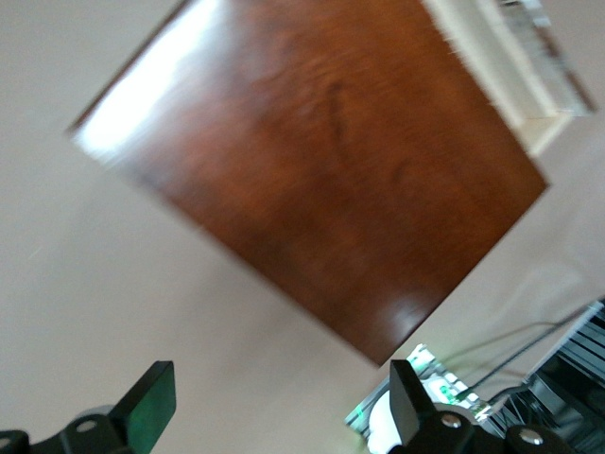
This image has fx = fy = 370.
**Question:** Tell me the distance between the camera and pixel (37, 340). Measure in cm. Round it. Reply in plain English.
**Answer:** I'd say 49 centimeters.

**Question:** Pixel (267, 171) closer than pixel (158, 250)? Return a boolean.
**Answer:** True

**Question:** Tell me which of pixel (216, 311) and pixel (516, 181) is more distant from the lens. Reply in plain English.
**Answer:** Pixel (216, 311) sits farther back.

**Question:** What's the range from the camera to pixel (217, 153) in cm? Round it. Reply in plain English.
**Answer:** Approximately 28 centimeters.

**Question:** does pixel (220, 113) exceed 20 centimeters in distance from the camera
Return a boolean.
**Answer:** True

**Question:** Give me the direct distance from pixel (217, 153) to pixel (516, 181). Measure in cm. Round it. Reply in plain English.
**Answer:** My estimate is 28 centimeters.

